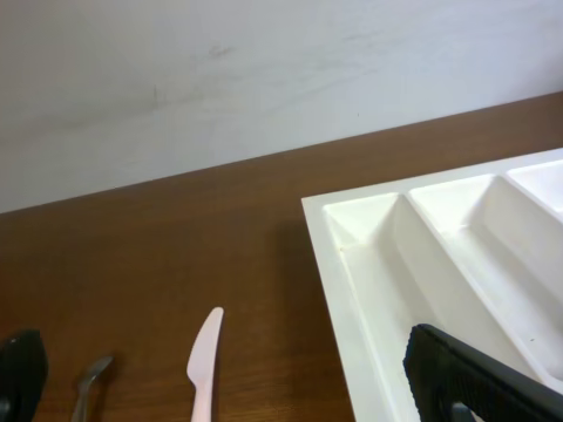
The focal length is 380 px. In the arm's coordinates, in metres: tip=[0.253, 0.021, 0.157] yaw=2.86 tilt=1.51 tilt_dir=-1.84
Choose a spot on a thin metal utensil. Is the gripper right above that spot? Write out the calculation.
Thin metal utensil: at (99, 367)
Where the gripper would land: below the picture
Gap right in the picture ≈ -0.146 m
Gap up in the picture ≈ 0.139 m
Picture right, in the arm's axes = (cos(yaw), sin(yaw)) = (cos(2.86), sin(2.86)) = (-0.961, 0.278)
Picture up, in the arm's axes = (-sin(yaw), cos(yaw)) = (-0.278, -0.961)
Move = gap right · picture right + gap up · picture up = -0.146 · (-0.961, 0.278) + 0.139 · (-0.278, -0.961) = (0.102, -0.174) m
Target = tip + move = (0.253, 0.021) + (0.102, -0.174) = (0.355, -0.153) m
Length of the move = √(0.102² + (-0.174)²) = 0.202 m
Lined up (within 0.02 m)? 0.202 ≥ 0.02, so no
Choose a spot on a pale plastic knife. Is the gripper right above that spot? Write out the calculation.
Pale plastic knife: at (199, 369)
Where the gripper would land: below the picture
Gap right in the picture ≈ -0.061 m
Gap up in the picture ≈ 0.126 m
Picture right, in the arm's axes = (cos(yaw), sin(yaw)) = (cos(2.86), sin(2.86)) = (-0.961, 0.278)
Picture up, in the arm's axes = (-sin(yaw), cos(yaw)) = (-0.278, -0.961)
Move = gap right · picture right + gap up · picture up = -0.061 · (-0.961, 0.278) + 0.126 · (-0.278, -0.961) = (0.024, -0.138) m
Target = tip + move = (0.253, 0.021) + (0.024, -0.138) = (0.277, -0.117) m
Length of the move = √(0.024² + (-0.138)²) = 0.140 m
Lined up (within 0.02 m)? 0.140 ≥ 0.02, so no
